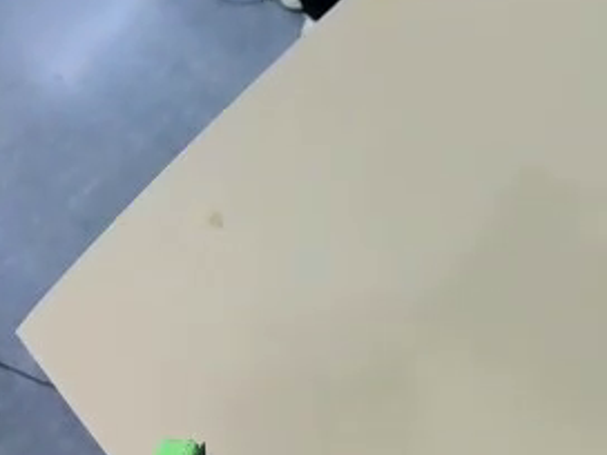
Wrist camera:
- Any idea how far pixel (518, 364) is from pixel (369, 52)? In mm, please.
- 401 millimetres.
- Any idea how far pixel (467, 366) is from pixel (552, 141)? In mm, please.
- 251 millimetres.
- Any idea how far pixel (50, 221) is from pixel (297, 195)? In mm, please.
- 1423 millimetres.
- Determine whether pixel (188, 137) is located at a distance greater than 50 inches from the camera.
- Yes.
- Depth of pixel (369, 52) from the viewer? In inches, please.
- 36.1 inches.
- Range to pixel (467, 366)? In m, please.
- 0.739 metres.
